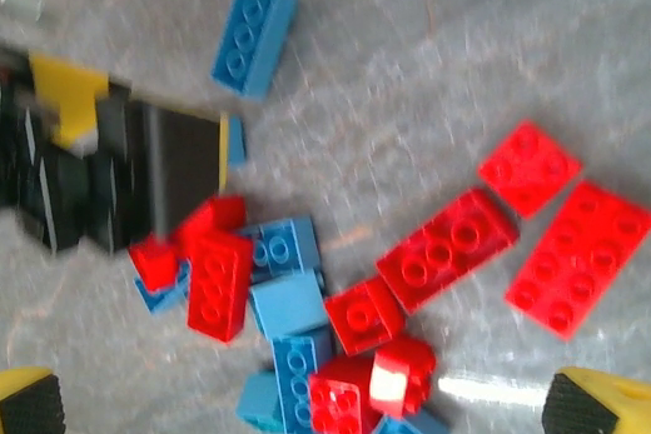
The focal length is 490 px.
Query: Viewing the camera frame through a mirror by mistake, on which side of the gripper would the red lego at (597, 230) seem to be, right or left?
Result: Left
Query: Which side of the blue brick at (263, 9), left or right, should a spoon go if it must sit between the blue brick at (263, 9) and the red lego at (597, 230) in the picture?
Result: Right
Query: If you slide a card upward over the picture from the bottom, which of the red lego at (597, 230) or the blue brick at (263, 9) disappears later?
Result: The blue brick
